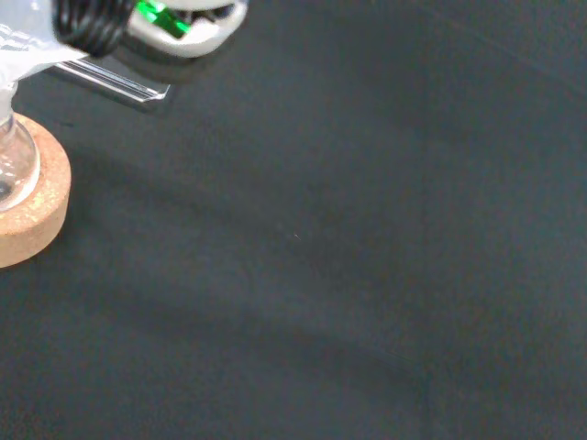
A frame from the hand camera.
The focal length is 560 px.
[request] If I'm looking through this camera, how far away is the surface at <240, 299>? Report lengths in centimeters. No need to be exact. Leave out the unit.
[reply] 32
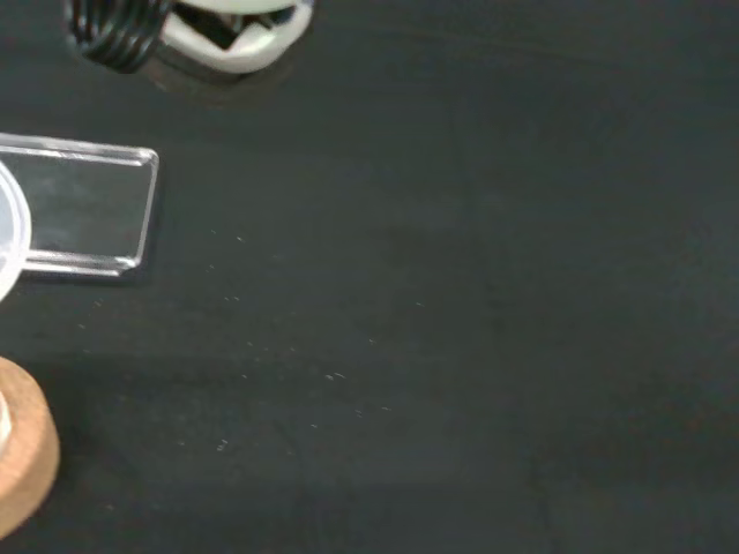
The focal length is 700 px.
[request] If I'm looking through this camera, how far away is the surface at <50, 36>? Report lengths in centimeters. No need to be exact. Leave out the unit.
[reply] 51
